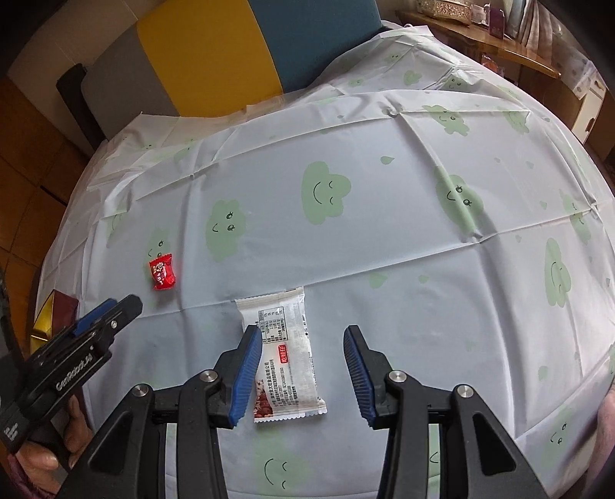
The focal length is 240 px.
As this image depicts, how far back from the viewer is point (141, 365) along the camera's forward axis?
0.593 ft

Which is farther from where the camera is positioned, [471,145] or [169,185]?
[169,185]

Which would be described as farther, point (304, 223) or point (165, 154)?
point (165, 154)

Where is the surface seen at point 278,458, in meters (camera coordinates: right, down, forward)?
(-0.017, 0.138, 0.128)

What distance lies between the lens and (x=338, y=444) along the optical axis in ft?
0.41

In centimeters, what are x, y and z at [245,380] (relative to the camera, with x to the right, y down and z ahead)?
(-2.2, 4.3, 8.1)

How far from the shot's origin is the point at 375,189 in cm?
18.8

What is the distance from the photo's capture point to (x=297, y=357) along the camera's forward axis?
151mm

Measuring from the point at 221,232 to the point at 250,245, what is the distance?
37mm

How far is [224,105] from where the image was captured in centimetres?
62.9

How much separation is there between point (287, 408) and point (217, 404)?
9.0cm

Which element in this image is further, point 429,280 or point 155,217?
point 155,217

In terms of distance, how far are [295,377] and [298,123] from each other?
26.2 centimetres

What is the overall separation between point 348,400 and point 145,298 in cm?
21.5

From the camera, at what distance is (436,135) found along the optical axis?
19.1cm

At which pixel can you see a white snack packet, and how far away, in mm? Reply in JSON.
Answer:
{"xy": [286, 353], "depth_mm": 153}

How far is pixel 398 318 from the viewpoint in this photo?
0.489 ft

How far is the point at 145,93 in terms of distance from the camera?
51.5cm
